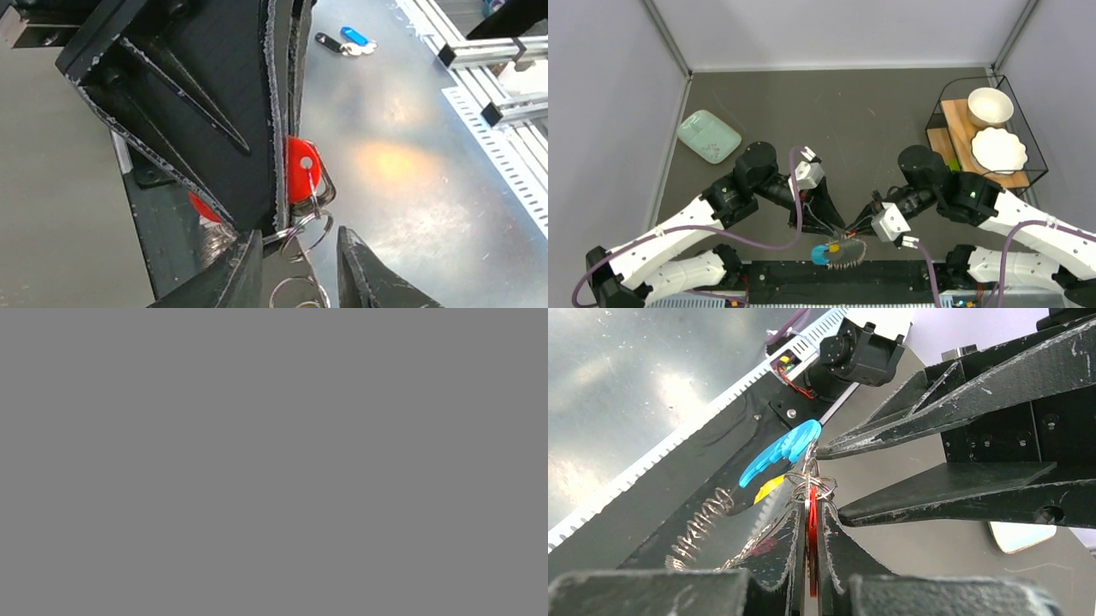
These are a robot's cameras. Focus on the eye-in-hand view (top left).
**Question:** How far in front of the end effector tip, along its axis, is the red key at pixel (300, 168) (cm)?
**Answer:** 1.7 cm

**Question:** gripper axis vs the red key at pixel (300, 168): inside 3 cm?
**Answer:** yep

